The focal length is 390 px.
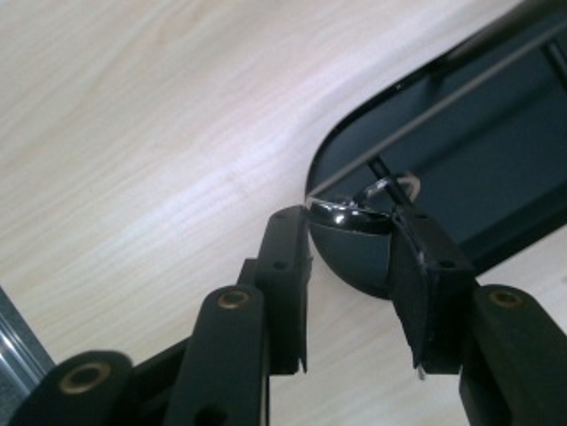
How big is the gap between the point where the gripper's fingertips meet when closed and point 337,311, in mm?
217

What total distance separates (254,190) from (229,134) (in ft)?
0.160

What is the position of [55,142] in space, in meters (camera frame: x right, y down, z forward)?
(-0.183, -0.056, 0.323)

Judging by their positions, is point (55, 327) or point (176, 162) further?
point (55, 327)

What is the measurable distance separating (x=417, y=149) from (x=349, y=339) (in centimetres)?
16.4

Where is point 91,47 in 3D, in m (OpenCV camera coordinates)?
(-0.150, -0.130, 0.312)

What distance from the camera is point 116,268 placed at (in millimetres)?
330

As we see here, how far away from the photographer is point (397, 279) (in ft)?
0.309

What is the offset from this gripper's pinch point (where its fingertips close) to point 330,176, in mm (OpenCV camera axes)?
(20, -36, 193)

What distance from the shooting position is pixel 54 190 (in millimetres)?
327

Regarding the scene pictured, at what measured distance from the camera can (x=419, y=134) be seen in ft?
0.960

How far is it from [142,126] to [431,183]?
23.4 centimetres

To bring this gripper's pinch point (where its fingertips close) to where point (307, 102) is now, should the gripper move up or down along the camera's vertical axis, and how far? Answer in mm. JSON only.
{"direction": "up", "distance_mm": 94}

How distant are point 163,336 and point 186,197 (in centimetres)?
11.9

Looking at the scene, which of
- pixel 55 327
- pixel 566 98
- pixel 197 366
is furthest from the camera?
pixel 55 327

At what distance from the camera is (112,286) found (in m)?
0.332

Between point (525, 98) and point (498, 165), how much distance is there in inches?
2.14

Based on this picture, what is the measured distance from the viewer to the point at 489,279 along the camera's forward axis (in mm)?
299

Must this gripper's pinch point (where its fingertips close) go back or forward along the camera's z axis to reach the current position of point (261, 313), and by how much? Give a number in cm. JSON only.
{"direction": "back", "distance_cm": 4.5}

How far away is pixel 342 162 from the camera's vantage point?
0.303 meters

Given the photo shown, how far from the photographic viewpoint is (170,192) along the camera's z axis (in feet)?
1.045

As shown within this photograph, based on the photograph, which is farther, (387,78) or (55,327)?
(55,327)

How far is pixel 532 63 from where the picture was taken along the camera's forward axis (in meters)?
0.277

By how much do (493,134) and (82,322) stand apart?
1.216 feet

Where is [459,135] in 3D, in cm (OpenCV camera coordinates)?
(13.7, -6.0, 28.9)

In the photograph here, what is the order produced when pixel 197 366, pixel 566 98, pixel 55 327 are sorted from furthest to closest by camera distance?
1. pixel 55 327
2. pixel 566 98
3. pixel 197 366

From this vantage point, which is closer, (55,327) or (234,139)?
(234,139)
